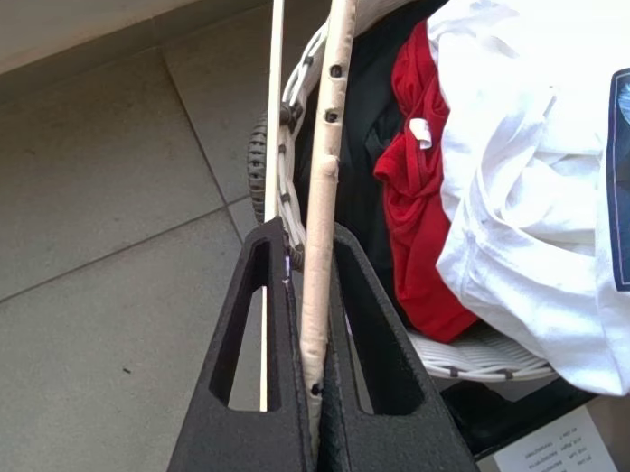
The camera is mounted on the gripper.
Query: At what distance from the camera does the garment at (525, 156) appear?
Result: Roughly 40.2 cm.
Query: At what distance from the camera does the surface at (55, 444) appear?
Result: Roughly 69.9 cm.
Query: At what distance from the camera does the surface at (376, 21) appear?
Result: Roughly 54.0 cm.
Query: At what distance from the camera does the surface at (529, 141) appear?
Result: Roughly 40.0 cm.
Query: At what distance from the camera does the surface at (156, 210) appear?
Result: Roughly 75.3 cm.
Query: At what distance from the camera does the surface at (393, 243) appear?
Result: Roughly 48.7 cm.
